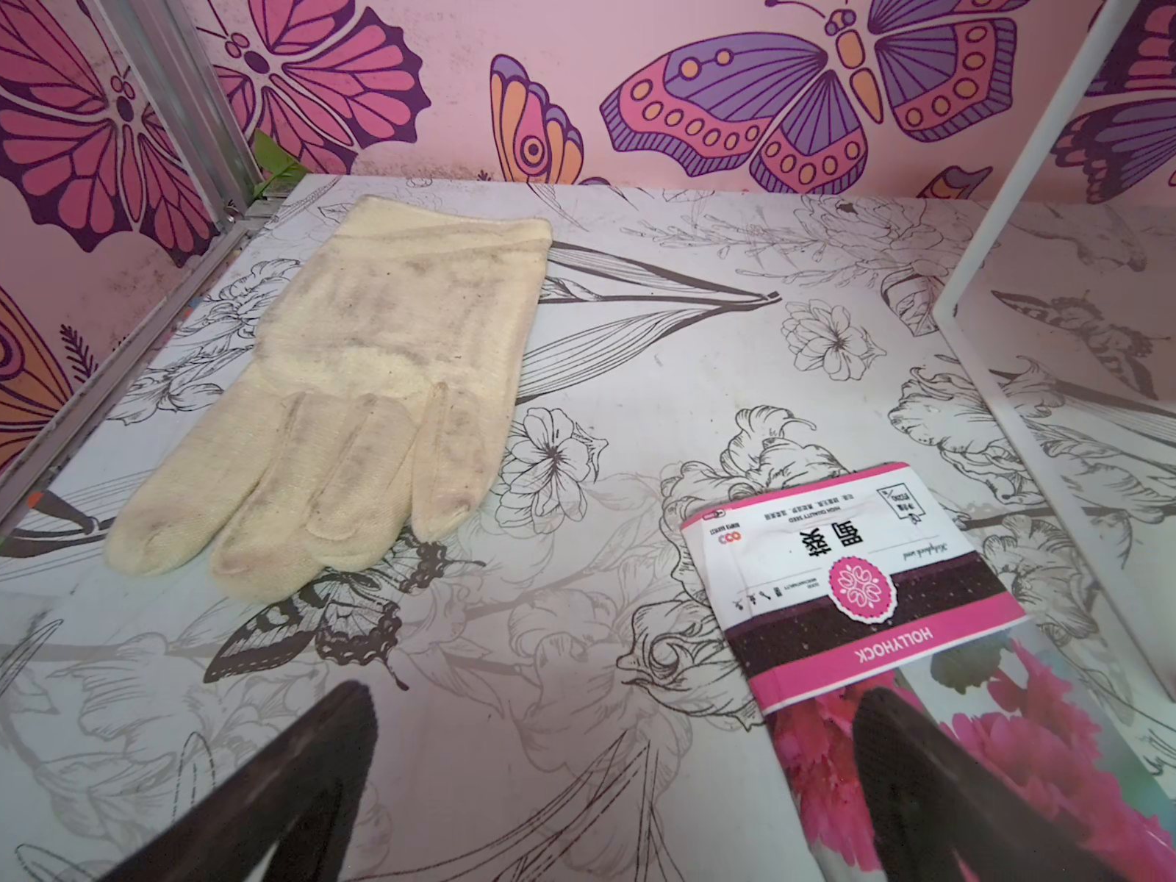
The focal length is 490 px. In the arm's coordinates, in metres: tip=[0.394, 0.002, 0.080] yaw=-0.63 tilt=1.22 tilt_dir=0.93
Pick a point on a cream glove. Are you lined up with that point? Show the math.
Cream glove: at (358, 427)
Spot straight below the gripper: (609, 787)
Gap right in the image ≈ -0.109 m
Gap up in the image ≈ 0.119 m
Image right, in the arm's axes = (cos(yaw), sin(yaw)) = (cos(-0.63), sin(-0.63)) = (0.808, -0.589)
Image up, in the arm's axes = (-sin(yaw), cos(yaw)) = (0.589, 0.808)
Move = gap right * image right + gap up * image up = -0.109 * (0.808, -0.589) + 0.119 * (0.589, 0.808) = (-0.018, 0.160) m
Target = tip + move = (0.394, 0.002) + (-0.018, 0.160) = (0.376, 0.162) m
Distance to move = sqrt((-0.018)^2 + 0.160^2) = 0.161 m
Lined up (within 0.02 m)? 0.161 >= 0.02, so no
